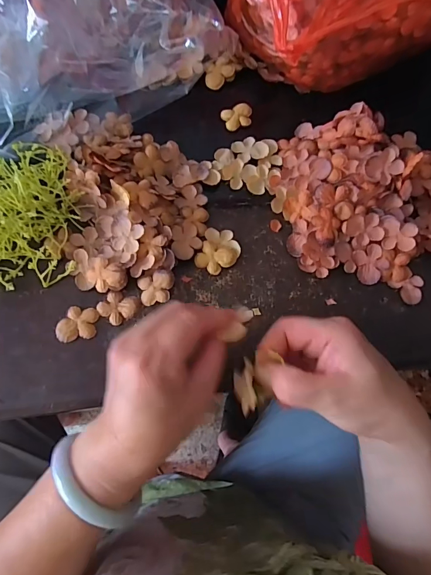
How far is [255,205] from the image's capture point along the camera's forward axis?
1.262ft

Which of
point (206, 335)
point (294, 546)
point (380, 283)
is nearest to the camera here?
point (206, 335)

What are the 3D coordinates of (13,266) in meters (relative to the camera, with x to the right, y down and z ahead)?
(-0.189, -0.019, 0.348)

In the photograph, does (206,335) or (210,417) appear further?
(210,417)

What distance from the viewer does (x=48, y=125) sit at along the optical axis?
399mm

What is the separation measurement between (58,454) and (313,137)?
37.7cm

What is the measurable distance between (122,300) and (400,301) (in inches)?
10.34

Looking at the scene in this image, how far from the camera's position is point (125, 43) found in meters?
0.386

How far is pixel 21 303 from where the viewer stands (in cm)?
33.9

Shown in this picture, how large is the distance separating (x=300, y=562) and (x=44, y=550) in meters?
0.173

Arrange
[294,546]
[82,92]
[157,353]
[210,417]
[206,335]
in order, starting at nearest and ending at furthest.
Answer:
[157,353]
[206,335]
[294,546]
[82,92]
[210,417]

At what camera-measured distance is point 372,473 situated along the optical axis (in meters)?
0.293

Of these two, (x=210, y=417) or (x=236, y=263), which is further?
(x=210, y=417)

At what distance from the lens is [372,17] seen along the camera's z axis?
36.6cm

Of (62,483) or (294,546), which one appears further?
(294,546)

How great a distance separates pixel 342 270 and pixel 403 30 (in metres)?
0.249

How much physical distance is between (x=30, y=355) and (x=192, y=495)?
0.715 ft

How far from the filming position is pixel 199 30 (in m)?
0.410

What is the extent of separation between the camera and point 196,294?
351mm

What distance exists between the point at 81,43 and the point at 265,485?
558 millimetres

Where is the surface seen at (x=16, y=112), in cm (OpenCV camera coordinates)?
(-19.7, -17.3, 36.7)

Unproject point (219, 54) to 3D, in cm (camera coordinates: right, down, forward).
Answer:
(0.5, -27.4, 43.6)

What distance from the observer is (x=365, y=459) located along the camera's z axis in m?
0.298
